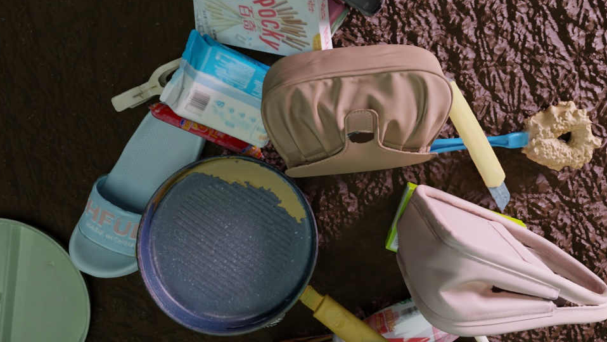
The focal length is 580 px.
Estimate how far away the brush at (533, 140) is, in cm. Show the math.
Opposite edges: (434, 152), (582, 109)
True size parallel to the image plane ≈ 18.8 cm
Apparent size = √((582 − 434)² + (152 − 109)²) = 154 px
Depth = focal length × true size ÷ apparent size = 580 × 18.8 ÷ 154 = 70.8 cm
